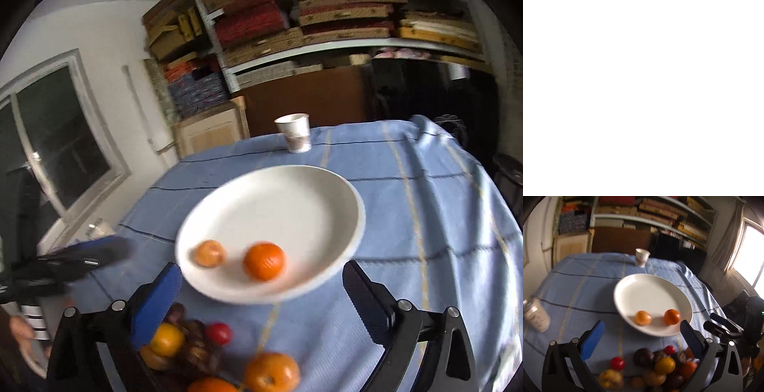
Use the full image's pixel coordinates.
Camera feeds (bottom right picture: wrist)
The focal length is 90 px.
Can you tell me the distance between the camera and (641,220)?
93.3cm

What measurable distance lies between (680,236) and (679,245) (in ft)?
0.919

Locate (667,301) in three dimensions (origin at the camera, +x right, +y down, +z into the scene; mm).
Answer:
(90, 21, 324)

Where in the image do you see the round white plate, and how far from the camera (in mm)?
(652, 292), 337 mm

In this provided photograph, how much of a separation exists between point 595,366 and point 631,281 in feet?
0.927

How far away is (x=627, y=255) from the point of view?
21.66 inches

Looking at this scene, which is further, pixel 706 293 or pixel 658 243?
pixel 658 243

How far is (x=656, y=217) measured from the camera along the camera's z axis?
2.992 ft

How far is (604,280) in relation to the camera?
0.333 metres

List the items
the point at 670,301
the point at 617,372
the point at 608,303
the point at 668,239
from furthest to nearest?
the point at 668,239
the point at 670,301
the point at 608,303
the point at 617,372

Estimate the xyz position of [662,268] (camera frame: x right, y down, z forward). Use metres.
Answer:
(0.128, -0.169, 0.548)

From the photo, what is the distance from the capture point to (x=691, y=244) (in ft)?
3.673

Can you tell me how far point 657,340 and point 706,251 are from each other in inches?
71.14

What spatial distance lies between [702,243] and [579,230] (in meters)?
1.987

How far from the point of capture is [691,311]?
271 mm

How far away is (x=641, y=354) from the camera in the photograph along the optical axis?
159 millimetres

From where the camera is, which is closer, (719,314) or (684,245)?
(719,314)

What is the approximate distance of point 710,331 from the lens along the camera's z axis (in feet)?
0.382
